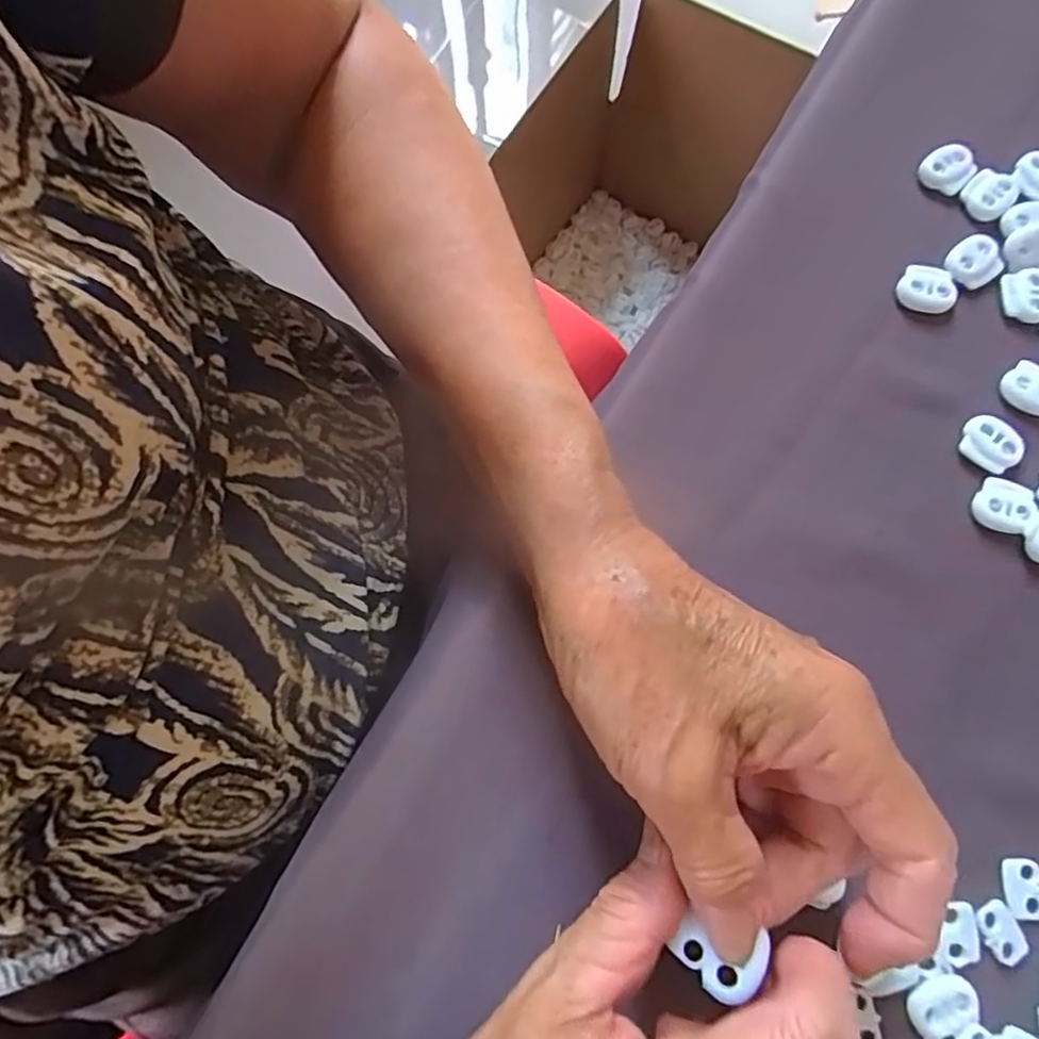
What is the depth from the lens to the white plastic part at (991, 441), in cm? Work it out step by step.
Opposite edges: (962, 428), (1021, 461)
True size across the view ~ 2.6 cm
Size in pixels = sqrt((1021 - 962)**2 + (461 - 428)**2) = 68 px
Focal length ~ 690 px
Distance from the camera = focal length * true size / size in pixels = 690 * 2.6 / 68 = 26.4 cm
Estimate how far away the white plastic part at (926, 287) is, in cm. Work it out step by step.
Opposite edges: (894, 290), (958, 290)
True size across the view ~ 2.6 cm
Size in pixels = 958 - 894 = 64 px
Distance from the camera = focal length * true size / size in pixels = 690 * 2.6 / 64 = 28.0 cm
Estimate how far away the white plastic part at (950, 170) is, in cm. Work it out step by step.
Opposite edges: (967, 147), (927, 190)
True size across the view ~ 2.4 cm
Size in pixels = sqrt((967 - 927)**2 + (190 - 147)**2) = 59 px
Distance from the camera = focal length * true size / size in pixels = 690 * 2.4 / 59 = 28.1 cm
